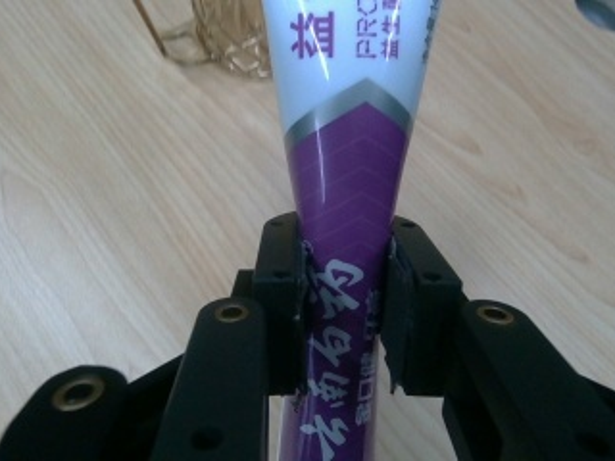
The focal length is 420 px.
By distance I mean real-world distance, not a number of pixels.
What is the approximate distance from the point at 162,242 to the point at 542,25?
29.0 cm

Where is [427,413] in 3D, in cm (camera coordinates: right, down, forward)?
(5.7, 8.8, 20.1)

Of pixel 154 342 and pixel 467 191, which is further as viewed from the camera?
pixel 467 191

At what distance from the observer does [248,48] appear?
0.231m

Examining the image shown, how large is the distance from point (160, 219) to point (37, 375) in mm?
92

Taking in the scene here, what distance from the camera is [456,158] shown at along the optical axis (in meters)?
0.250

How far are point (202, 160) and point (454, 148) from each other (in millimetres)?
148

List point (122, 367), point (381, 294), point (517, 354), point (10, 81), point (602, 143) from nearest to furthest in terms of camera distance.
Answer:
point (517, 354) < point (381, 294) < point (122, 367) < point (10, 81) < point (602, 143)

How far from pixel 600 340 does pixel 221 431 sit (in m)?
0.240

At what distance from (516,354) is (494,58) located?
0.269 metres

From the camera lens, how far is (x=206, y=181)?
230mm

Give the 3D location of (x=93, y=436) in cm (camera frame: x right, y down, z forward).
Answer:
(-2.7, 2.6, 5.1)

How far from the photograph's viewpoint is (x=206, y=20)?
0.726 feet

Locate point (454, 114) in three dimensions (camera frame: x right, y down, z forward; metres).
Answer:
(0.091, -0.072, 0.260)

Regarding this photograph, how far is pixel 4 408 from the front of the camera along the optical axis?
18.3 cm

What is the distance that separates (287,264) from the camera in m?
0.080

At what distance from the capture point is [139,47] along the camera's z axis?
0.254 m

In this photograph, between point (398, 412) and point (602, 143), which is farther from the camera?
point (602, 143)

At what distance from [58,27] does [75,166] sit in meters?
0.098

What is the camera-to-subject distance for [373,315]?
90 millimetres

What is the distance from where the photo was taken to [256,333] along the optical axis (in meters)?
0.068

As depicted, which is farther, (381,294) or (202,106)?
(202,106)

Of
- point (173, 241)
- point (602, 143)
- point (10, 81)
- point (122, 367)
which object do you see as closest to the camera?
point (122, 367)
